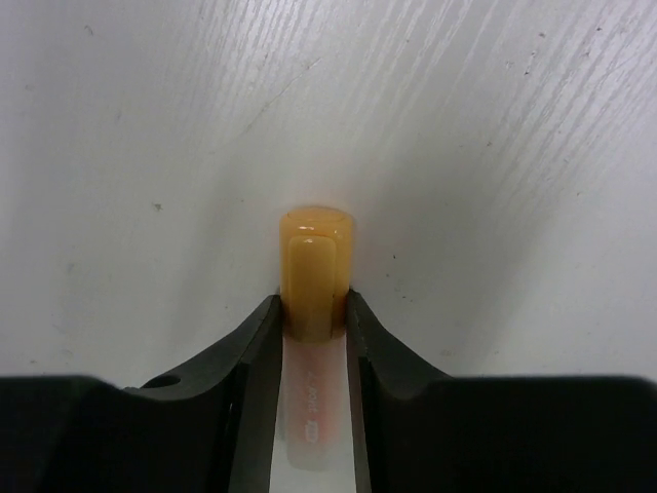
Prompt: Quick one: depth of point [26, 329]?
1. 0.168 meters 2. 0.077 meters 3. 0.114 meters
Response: 1

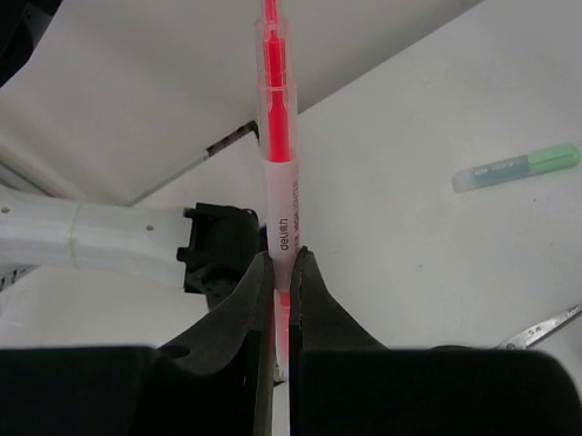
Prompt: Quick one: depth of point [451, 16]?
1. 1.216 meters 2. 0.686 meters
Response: 2

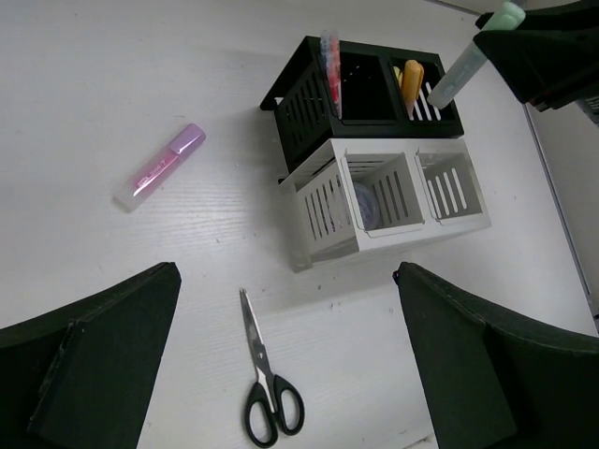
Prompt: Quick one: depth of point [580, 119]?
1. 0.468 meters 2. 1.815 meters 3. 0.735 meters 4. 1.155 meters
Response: 3

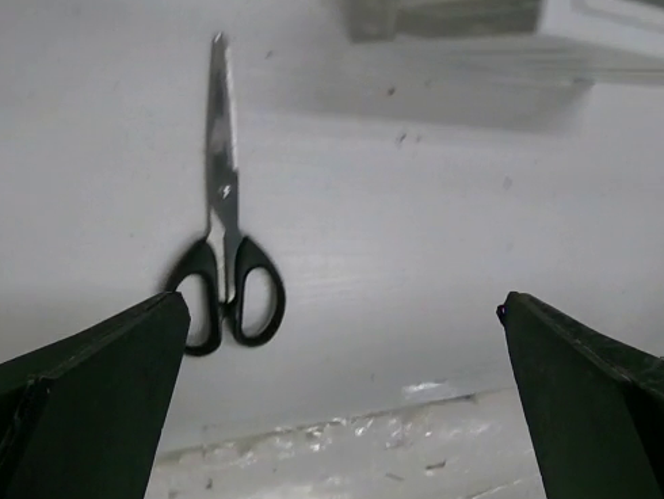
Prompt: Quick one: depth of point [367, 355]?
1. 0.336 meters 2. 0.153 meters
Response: 1

